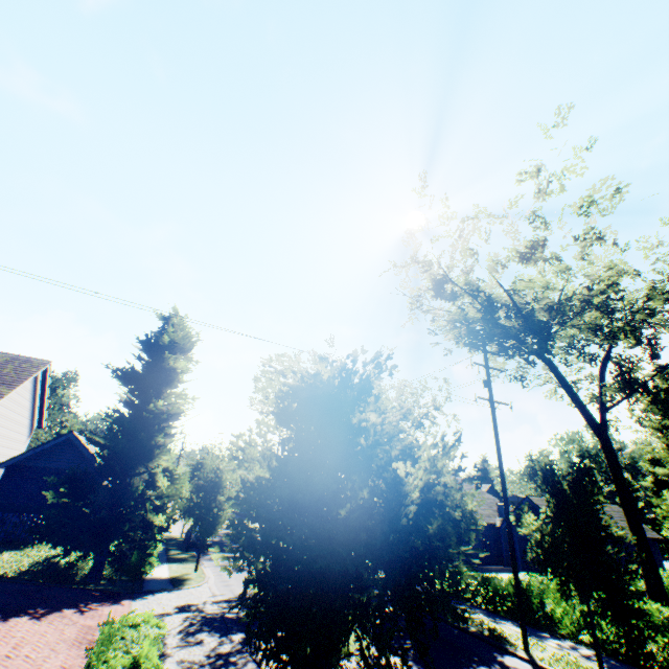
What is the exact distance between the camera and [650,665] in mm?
11016

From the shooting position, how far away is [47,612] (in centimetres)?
1157

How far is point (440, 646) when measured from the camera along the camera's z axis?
1197 cm

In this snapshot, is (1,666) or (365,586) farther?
(1,666)

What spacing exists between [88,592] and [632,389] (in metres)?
26.7

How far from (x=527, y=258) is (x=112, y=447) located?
22.9 meters

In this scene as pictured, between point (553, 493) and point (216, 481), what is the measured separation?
60.7ft

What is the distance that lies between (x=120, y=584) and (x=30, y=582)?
147 inches

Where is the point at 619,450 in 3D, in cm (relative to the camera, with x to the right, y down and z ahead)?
(6323, 2564, 7425)

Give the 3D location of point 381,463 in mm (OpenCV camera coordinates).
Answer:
(844, 2341, 6066)

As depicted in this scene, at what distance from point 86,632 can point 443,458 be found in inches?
528

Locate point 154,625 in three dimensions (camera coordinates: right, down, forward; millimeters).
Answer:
(-3860, 6232, 7160)

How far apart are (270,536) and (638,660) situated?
49.8 feet

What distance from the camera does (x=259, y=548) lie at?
5.12m

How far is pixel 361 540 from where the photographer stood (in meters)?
4.77

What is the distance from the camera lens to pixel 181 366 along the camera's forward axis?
20.0 meters

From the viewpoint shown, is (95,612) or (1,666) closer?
(1,666)

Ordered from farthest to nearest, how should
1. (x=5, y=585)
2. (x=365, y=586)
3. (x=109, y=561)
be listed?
(x=109, y=561) → (x=5, y=585) → (x=365, y=586)

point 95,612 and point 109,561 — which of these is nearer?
point 95,612

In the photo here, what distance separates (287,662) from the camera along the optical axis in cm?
461

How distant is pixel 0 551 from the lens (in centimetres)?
1591

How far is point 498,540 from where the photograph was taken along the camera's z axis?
31.7 meters

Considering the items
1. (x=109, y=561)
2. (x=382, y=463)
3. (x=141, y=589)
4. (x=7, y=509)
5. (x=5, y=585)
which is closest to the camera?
(x=382, y=463)
